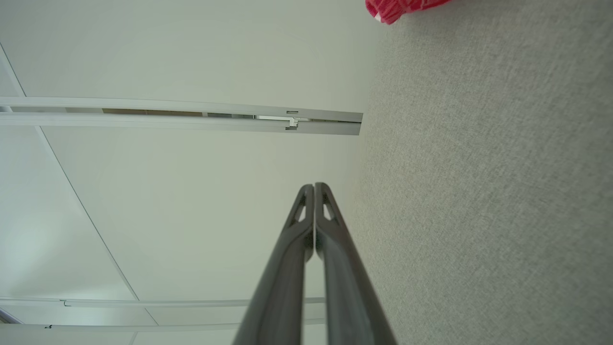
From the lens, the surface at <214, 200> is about 0.894 m away.
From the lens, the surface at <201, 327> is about 1.277 m away.
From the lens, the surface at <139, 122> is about 0.706 m away.
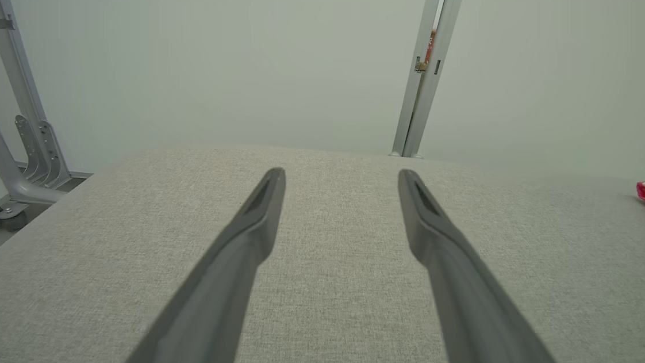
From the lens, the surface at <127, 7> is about 0.619 m away.
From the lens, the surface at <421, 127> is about 0.757 m away.
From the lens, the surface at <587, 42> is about 0.620 m away.
